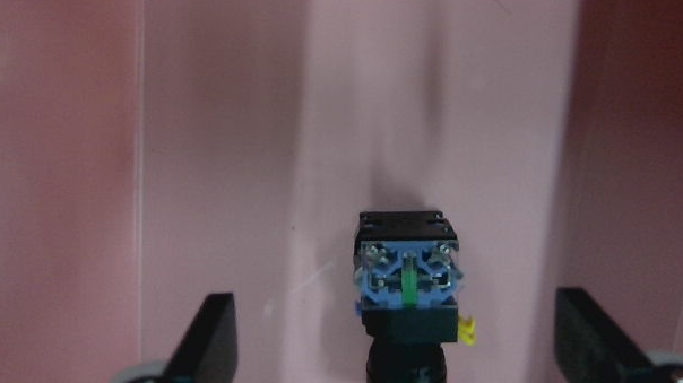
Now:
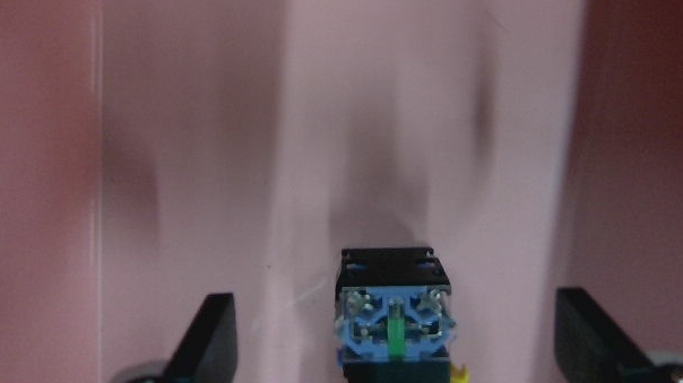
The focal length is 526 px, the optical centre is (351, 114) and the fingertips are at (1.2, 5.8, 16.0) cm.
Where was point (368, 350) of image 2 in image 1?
[385, 298]
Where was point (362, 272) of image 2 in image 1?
[378, 230]
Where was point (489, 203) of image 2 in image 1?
[493, 172]
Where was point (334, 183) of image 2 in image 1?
[353, 153]
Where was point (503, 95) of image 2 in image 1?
[506, 73]
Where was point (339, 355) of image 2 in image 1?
[358, 305]
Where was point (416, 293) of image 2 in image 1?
[428, 247]
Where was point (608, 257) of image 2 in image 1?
[605, 227]
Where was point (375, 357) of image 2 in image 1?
[391, 304]
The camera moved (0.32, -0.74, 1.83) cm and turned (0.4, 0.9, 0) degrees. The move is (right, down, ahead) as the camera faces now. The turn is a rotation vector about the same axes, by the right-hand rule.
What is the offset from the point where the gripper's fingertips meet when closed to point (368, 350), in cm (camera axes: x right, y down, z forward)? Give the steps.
Match in image 1: (385, 298)
Lens distortion: small
Corrected for the turn = (385, 298) rotated by (-0.4, -0.9, 0) degrees = (377, 302)
Shift in y = 302 - 350 = -48 px
Pixels from centre = 302 - 114 = 188 px
Depth = (focal length × move down - pixels from centre × move ahead) / shift = (526 × (-0.74) - 188 × 1.83) / (-48) = (-389.24 - 344.04) / (-48) = -733.28 / (-48) = 15.3 cm
Right of the camera = (x - centre x) × depth / focal length = (368 - 351) × 15.3 / 526 = 0.5 cm
Down from the camera = (y - centre y) × depth / focal length = (350 - 114) × 15.3 / 526 = 6.9 cm
Offset = (right, down, depth) - fingertips = (0.5, 6.9, 15.3) - (1.2, 5.8, 16.0) = (-0.7, 1.1, -0.7) cm
Between the fingers? maybe
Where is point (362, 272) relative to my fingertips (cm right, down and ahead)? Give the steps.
Match in image 1: (378, 230)
Lens distortion: small
Corrected for the turn = (378, 230) rotated by (-0.4, -0.9, 0) degrees = (370, 234)
Shift in y = 234 - 272 = -38 px
Pixels from centre = 234 - 114 = 120 px
Depth = (focal length × move down - pixels from centre × move ahead) / shift = (526 × (-0.74) - 120 × 1.83) / (-38) = (-389.24 - 219.6) / (-38) = -608.84 / (-38) = 16.0 cm
Right of the camera = (x - centre x) × depth / focal length = (362 - 351) × 16.0 / 526 = 0.3 cm
Down from the camera = (y - centre y) × depth / focal length = (272 - 114) × 16.0 / 526 = 4.8 cm
Offset = (right, down, depth) - fingertips = (0.3, 4.8, 16.0) - (1.2, 5.8, 16.0) = (-0.9, -1.0, 0.0) cm
Between the fingers? yes
